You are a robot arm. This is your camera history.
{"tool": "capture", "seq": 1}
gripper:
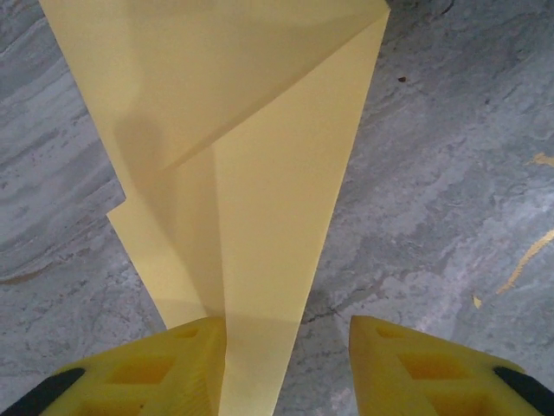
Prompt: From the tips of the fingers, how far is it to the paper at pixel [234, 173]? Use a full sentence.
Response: The separation between the fingertips and the paper at pixel [234, 173] measures 53 millimetres.

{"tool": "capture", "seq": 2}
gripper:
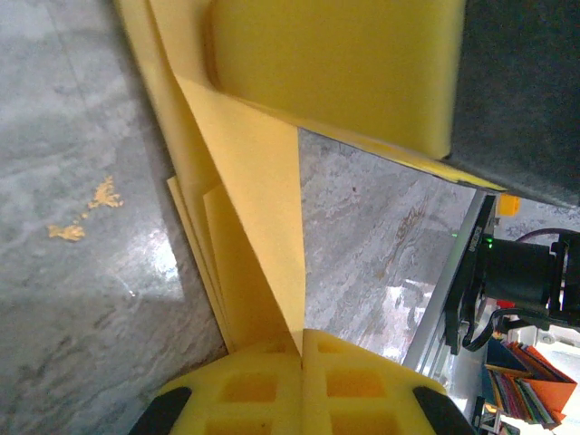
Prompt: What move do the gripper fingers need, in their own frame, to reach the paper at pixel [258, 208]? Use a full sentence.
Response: The displacement from the fingertips to the paper at pixel [258, 208] in the end-effector frame is 9 millimetres left, 40 millimetres up and 1 millimetre forward.

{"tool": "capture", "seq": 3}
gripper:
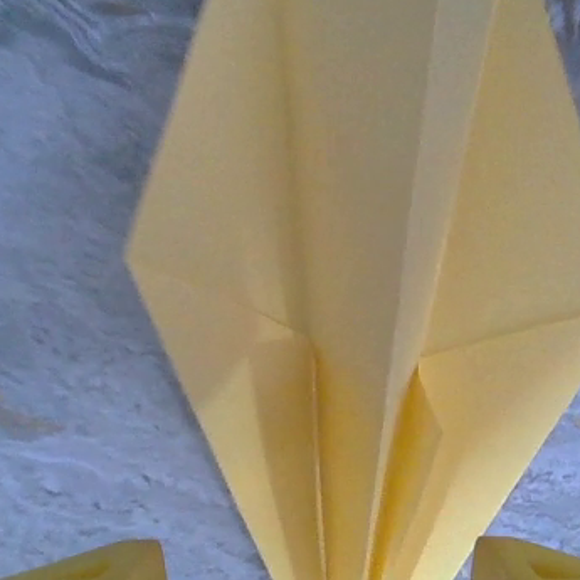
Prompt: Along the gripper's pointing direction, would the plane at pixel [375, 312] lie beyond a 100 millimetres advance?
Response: no

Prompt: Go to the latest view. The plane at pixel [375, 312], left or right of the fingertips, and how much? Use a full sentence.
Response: The TCP must translate sideways to align with the plane at pixel [375, 312], by 13 millimetres right.

